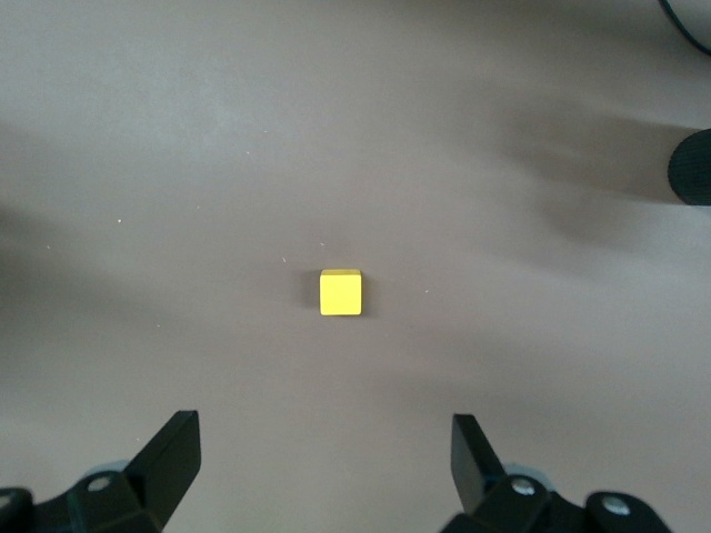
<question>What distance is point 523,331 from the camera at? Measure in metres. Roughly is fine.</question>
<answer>Approximately 0.58 metres.</answer>
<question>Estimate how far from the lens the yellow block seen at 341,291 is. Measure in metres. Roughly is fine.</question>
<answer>It's roughly 0.52 metres from the lens.</answer>
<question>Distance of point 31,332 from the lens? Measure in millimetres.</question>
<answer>Close to 579 millimetres.</answer>
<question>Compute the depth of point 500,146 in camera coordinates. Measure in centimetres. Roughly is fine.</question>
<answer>Its depth is about 54 centimetres.</answer>
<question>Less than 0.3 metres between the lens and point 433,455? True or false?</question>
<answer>false</answer>
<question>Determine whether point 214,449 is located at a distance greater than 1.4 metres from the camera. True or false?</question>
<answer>false</answer>
